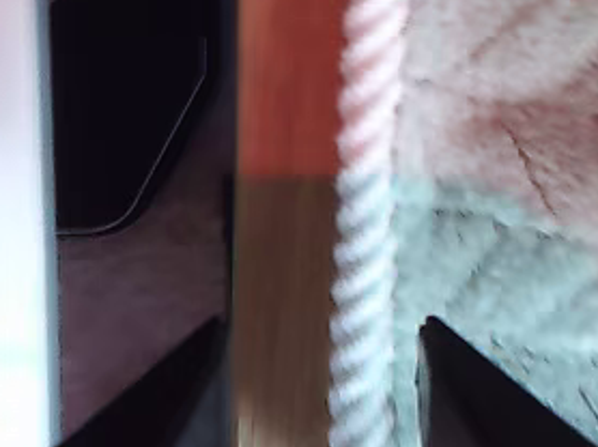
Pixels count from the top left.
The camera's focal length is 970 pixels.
Query: Give the depth of the spot at pixel (519,390) relative to the camera. Use centimetres.
Result: 10.9 centimetres.
Query: Depth of the spot at pixel (388,20) from the viewer in centimetres?
Result: 16.1 centimetres.
Query: What depth does the camera see the hem near (379,119) at in centimetres?
Result: 16.4 centimetres.
Query: The hem near (379,119) to the spot at pixel (519,390), how far in centimetres?
Result: 6.6 centimetres.
Query: Based on this photo, what's the distance between the spot at pixel (364,385) and the spot at pixel (388,20) in centimetres?
Result: 6.1 centimetres.
Query: Please tell me the depth of the spot at pixel (190,445) as seen from the camera. Use centimetres.
Result: 10.5 centimetres.
Query: depth from camera for the spot at pixel (321,312)
Use centimetres.
Result: 17.1 centimetres.
Query: Find out if the spot at pixel (364,385) is farther than 7 centimetres from the camera
Answer yes or no.
Result: Yes.
